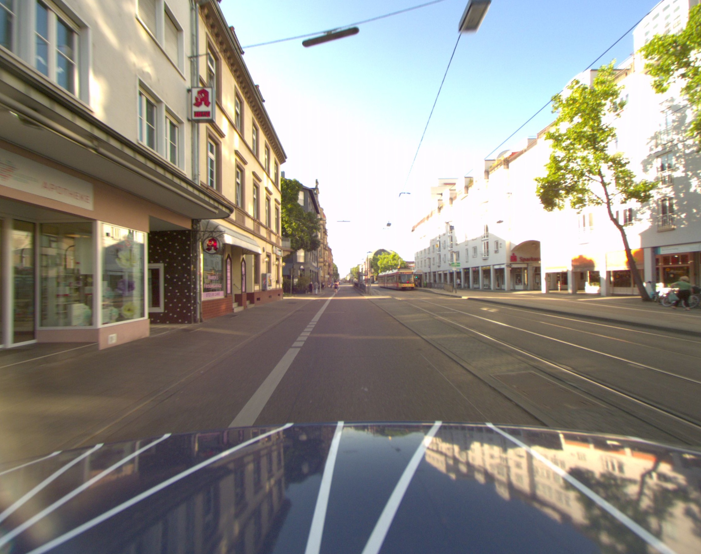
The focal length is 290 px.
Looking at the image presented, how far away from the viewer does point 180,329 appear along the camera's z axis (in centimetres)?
922

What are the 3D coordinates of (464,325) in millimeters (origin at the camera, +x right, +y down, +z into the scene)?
(4331, 1861, 11238)

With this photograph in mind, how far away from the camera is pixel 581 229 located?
25186 millimetres

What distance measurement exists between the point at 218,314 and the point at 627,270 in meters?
27.4

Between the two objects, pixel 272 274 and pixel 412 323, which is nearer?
pixel 412 323

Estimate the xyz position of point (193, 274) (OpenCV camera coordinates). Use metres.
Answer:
(-5.38, -0.10, 9.63)

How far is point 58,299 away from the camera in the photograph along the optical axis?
614 centimetres

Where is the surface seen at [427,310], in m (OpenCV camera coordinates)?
(4.34, 1.94, 16.70)

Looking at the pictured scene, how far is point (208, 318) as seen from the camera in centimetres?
1054

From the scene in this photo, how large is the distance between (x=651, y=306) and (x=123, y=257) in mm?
25723

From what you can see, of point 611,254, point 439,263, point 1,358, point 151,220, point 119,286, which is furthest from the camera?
point 439,263

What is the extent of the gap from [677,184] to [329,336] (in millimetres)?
24009

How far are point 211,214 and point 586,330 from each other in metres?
12.5

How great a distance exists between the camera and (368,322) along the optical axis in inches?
464

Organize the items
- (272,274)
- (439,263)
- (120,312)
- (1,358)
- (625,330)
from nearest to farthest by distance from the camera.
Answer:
1. (1,358)
2. (120,312)
3. (625,330)
4. (272,274)
5. (439,263)

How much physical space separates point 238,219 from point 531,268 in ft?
119

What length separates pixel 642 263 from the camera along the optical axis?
812 inches

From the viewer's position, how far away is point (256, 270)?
1723cm

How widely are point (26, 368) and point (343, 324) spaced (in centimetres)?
754

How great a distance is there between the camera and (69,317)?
5812mm

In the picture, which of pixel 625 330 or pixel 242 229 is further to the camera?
pixel 242 229

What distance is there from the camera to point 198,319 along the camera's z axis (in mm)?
9639

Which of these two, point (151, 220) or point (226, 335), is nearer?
point (151, 220)
